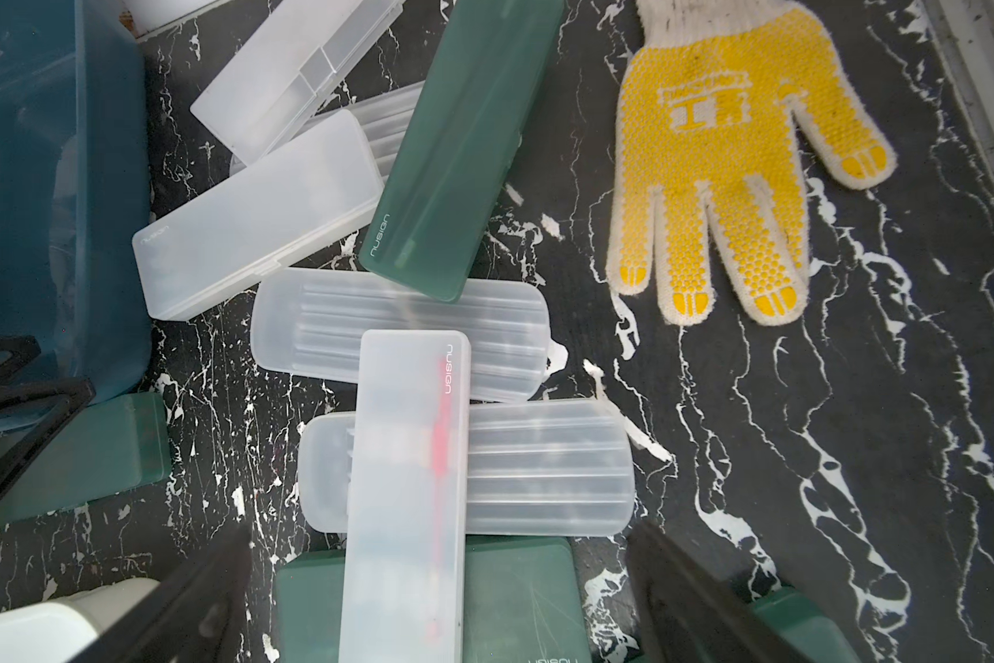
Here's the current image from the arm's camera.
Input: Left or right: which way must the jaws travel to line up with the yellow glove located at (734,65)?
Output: Looks like right.
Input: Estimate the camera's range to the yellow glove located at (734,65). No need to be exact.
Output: Somewhere near 10 inches.
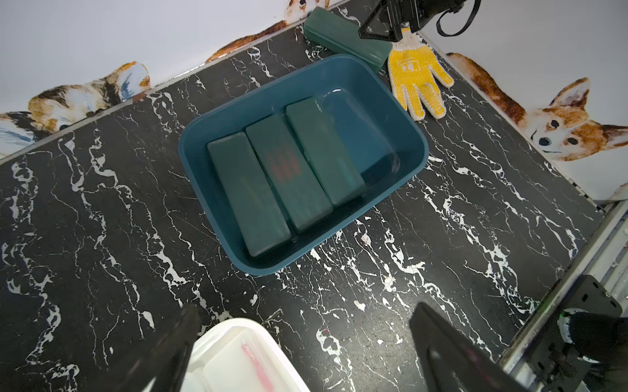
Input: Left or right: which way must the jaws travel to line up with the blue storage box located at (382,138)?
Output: Looks like right.
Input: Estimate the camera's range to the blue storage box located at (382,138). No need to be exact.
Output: Somewhere near 17 inches.
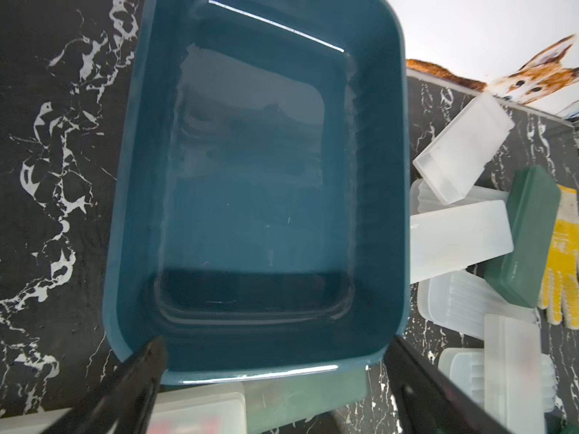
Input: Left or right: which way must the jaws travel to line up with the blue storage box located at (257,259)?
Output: Looks like left.
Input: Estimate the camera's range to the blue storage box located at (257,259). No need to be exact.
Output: Somewhere near 10 inches.
